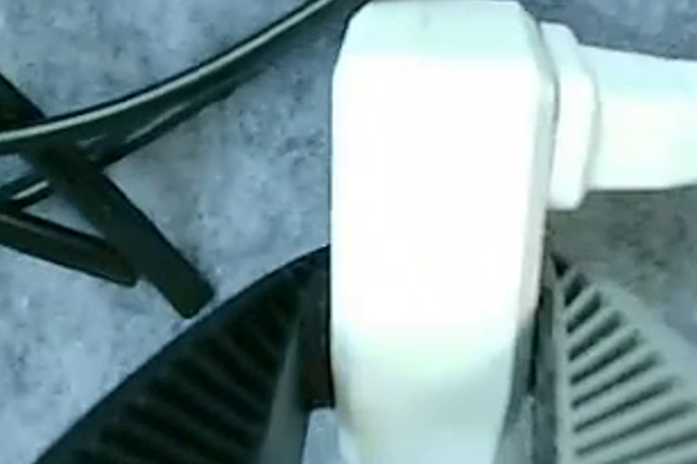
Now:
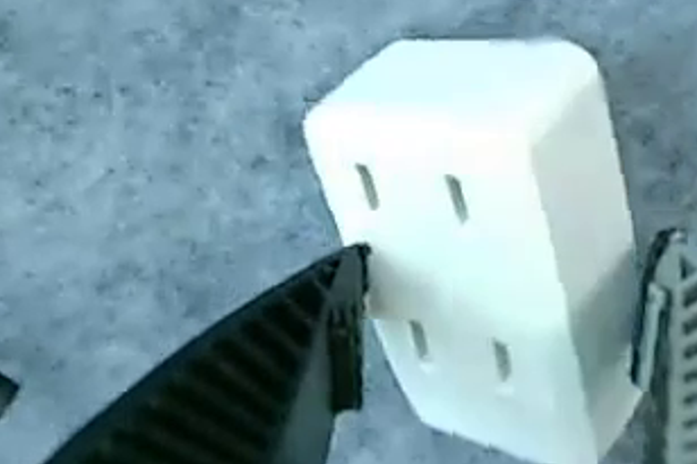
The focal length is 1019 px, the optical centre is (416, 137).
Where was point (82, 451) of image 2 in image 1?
on the gripper
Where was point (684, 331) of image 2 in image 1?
on the gripper
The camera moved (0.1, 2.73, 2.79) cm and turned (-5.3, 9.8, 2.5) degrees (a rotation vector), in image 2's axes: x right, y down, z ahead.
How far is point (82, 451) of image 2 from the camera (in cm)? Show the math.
Same point in image 1: it moves with the camera, so can't triangulate
Depth ≈ 9.2 cm
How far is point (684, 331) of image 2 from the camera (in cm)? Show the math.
Same point in image 1: it moves with the camera, so can't triangulate
Depth ≈ 10.9 cm
